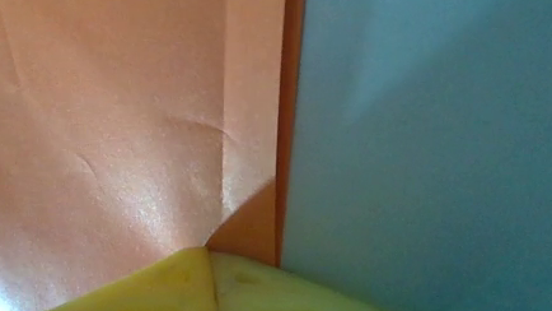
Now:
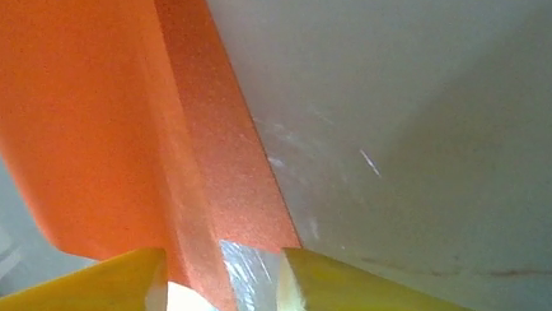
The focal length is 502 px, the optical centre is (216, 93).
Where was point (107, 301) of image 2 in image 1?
on the gripper
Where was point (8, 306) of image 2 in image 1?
on the gripper
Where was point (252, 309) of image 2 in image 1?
out of view
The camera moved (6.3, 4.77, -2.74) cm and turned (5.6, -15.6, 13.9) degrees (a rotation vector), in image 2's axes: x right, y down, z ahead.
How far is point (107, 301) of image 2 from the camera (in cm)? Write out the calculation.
Same point in image 1: it moves with the camera, so can't triangulate
Estimated depth ≈ 7.1 cm
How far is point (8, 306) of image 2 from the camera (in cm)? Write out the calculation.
Same point in image 1: it moves with the camera, so can't triangulate
Estimated depth ≈ 6.9 cm
